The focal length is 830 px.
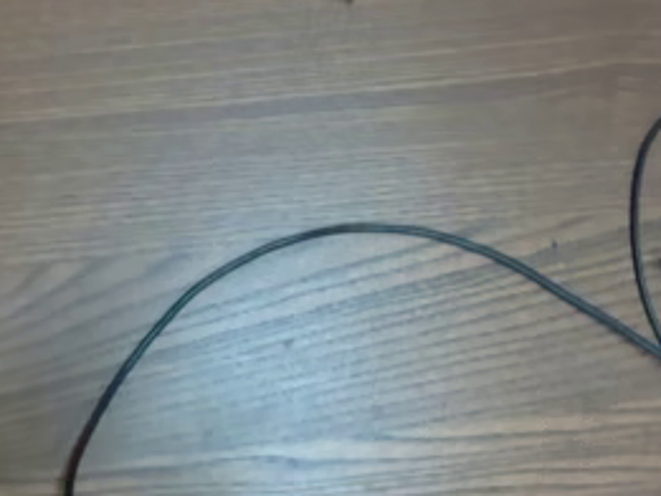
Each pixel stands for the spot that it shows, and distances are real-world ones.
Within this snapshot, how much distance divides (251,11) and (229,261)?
0.17 meters

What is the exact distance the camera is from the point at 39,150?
486mm

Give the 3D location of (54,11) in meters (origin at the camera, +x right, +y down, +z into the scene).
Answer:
(-0.175, -0.150, 0.510)

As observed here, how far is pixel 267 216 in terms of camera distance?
0.51 metres

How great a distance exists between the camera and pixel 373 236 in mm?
518

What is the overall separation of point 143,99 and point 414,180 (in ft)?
0.58

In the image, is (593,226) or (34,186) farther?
(593,226)

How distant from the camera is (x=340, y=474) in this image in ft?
1.57

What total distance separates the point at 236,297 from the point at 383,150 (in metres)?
0.13

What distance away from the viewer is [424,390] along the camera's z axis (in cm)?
50.1

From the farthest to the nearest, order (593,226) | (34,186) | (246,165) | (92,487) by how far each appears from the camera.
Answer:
(593,226)
(246,165)
(34,186)
(92,487)

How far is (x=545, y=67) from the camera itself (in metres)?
0.57

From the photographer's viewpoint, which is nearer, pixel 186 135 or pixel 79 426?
pixel 79 426

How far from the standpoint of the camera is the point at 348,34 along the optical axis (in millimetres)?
548

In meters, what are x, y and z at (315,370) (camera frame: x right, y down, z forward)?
(-0.010, 0.073, 0.489)

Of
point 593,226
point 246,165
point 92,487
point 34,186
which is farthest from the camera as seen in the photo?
point 593,226

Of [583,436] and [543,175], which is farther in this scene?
[543,175]

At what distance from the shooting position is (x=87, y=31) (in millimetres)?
511

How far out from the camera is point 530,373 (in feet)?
1.70

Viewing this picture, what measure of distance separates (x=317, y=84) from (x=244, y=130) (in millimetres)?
57

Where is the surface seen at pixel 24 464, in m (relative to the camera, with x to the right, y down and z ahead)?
(-0.172, 0.122, 0.440)

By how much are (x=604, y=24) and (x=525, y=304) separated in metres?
0.20

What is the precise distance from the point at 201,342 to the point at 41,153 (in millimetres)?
151
